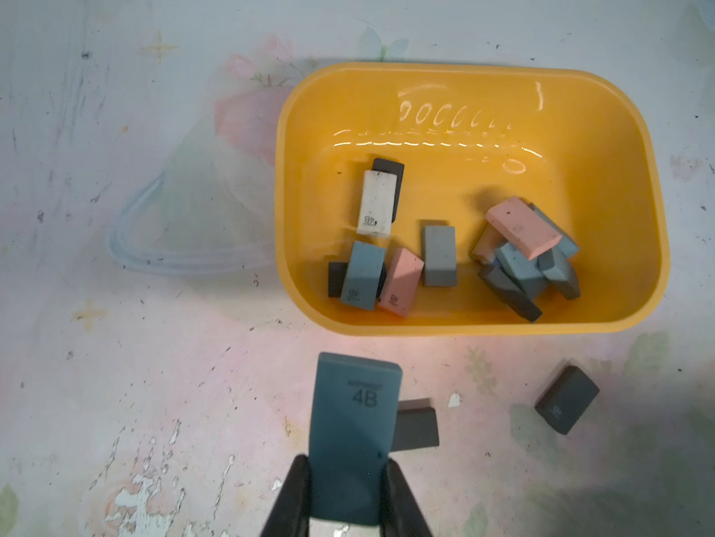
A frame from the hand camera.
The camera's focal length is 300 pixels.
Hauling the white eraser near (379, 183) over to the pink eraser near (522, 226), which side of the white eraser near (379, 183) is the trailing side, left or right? left
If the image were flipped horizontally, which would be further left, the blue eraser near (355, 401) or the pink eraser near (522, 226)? the pink eraser
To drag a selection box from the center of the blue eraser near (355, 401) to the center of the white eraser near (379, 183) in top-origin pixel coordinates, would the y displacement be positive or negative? negative
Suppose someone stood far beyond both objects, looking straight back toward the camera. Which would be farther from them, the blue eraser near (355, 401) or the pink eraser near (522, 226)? the blue eraser
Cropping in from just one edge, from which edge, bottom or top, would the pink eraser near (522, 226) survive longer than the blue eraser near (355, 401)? bottom
